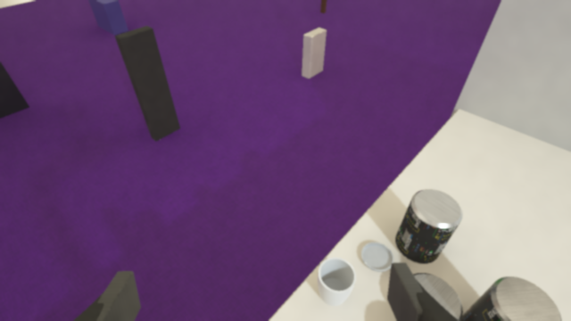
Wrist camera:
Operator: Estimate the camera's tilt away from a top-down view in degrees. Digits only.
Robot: 46
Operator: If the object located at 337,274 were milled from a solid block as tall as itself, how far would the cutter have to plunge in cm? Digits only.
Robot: 5.1
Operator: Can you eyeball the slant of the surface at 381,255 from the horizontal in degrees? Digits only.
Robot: 1
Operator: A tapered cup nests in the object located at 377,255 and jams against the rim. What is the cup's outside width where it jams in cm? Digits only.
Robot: 4.8
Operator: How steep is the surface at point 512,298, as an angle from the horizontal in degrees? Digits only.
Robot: 0
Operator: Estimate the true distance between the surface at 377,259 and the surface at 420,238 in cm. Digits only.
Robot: 8.4
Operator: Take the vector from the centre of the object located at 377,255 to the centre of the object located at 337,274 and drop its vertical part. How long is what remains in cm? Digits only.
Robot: 9.8
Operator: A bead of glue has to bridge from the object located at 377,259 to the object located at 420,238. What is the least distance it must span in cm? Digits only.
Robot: 1.5
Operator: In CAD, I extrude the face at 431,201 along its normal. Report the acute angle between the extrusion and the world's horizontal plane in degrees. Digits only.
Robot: 90
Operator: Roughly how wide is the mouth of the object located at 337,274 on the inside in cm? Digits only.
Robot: 4.8
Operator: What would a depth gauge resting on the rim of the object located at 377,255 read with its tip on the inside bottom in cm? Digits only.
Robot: 0.7
